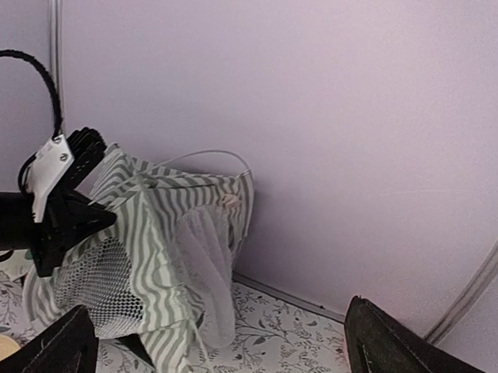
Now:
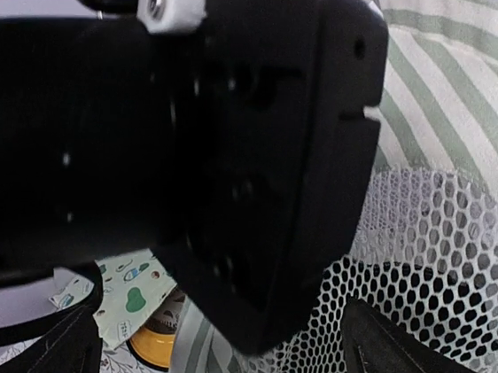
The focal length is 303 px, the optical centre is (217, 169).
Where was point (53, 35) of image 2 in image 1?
[16, 197]
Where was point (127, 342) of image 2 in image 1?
[20, 277]
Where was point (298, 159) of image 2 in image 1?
[47, 227]
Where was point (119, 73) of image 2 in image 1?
[26, 205]
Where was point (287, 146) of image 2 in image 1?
[46, 225]
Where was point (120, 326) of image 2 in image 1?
[18, 267]
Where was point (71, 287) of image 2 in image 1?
out of view
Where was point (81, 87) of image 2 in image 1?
[20, 207]
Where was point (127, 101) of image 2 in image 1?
[27, 209]
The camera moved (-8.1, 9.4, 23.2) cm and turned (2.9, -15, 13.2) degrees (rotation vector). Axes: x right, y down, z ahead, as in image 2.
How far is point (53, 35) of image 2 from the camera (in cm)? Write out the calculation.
Same point in image 1: (16, 197)
Lens distortion: too large to triangulate
Depth by eye: about 4.0 cm
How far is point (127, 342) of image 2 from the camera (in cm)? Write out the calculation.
Same point in image 1: (20, 277)
Lens distortion: too large to triangulate
Depth by eye: about 43.5 cm
